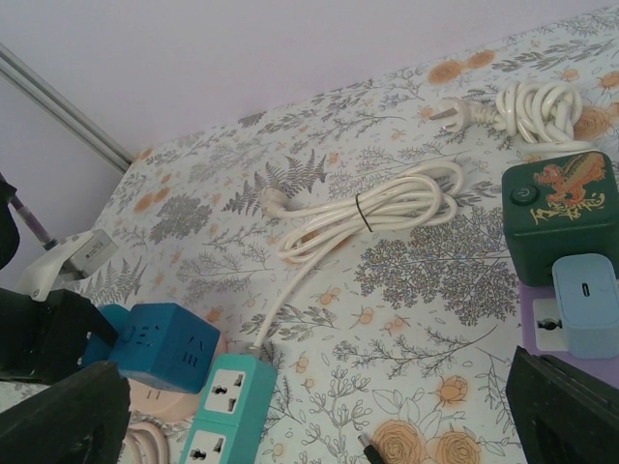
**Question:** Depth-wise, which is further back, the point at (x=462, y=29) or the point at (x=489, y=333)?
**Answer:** The point at (x=462, y=29) is further.

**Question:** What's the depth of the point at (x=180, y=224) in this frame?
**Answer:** Depth: 587 mm.

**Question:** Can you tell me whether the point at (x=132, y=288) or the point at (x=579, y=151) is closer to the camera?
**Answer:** The point at (x=579, y=151), it seems.

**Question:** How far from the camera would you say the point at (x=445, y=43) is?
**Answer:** Maybe 487 mm.

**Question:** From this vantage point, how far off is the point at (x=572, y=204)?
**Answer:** The point at (x=572, y=204) sits about 216 mm away.

